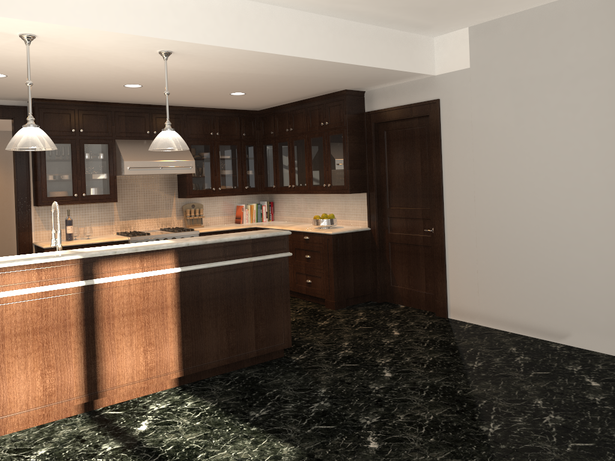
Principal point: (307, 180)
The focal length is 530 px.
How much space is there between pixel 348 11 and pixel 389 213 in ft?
8.59

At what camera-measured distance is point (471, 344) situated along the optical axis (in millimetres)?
4726

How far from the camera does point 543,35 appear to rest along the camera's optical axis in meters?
4.70

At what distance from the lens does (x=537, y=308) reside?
483 centimetres

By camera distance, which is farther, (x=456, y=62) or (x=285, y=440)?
(x=456, y=62)

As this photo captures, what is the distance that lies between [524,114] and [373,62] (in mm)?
1473

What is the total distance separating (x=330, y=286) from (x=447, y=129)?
225cm

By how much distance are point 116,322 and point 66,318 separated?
33cm

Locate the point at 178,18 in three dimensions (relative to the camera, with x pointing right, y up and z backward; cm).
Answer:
(-95, 120, -392)

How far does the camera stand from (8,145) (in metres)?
3.52

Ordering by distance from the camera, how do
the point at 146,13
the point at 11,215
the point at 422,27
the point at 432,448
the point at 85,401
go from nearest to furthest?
the point at 432,448, the point at 85,401, the point at 146,13, the point at 422,27, the point at 11,215

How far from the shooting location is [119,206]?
6978 mm

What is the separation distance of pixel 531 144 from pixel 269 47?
99.0 inches

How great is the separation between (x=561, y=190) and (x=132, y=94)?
463 cm

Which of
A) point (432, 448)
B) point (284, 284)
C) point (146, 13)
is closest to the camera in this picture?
point (432, 448)

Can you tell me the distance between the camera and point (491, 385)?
3.81 m

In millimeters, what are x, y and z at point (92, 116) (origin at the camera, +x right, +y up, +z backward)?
(-2639, 783, -6517)

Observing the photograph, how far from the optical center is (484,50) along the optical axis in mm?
5182

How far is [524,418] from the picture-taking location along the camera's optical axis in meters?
3.28

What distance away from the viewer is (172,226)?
7403 mm

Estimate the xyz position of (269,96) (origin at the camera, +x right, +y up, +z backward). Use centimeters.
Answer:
(-47, 105, -664)

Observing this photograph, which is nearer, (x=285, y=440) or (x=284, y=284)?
(x=285, y=440)

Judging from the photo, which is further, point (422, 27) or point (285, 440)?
point (422, 27)
